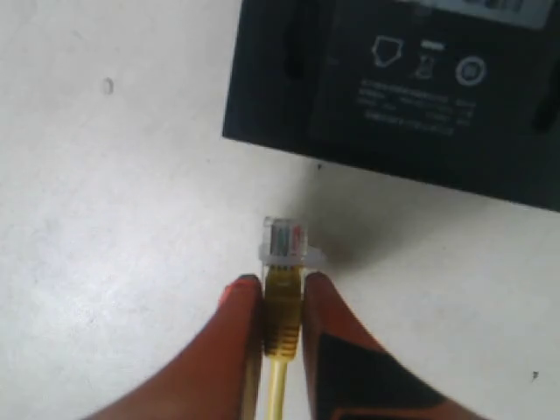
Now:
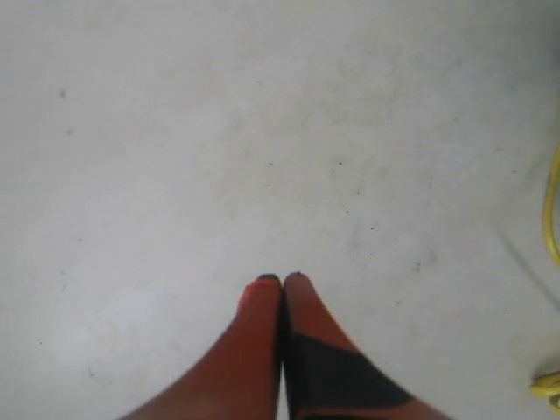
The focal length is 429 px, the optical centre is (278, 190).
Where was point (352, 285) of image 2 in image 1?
out of view
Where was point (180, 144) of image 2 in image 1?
out of view
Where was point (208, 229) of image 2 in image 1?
out of view
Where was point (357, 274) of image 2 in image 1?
out of view
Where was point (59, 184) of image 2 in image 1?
out of view
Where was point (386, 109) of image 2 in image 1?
out of view
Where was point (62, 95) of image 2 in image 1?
out of view
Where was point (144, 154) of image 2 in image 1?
out of view
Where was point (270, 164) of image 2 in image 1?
out of view
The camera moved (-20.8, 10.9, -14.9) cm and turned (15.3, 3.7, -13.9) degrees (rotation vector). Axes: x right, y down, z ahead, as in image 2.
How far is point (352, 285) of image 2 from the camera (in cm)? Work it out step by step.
Match in image 1: out of view, so can't triangulate
Depth ≈ 29.5 cm
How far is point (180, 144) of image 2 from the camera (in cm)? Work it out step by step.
Match in image 1: out of view, so can't triangulate
Depth ≈ 29.6 cm
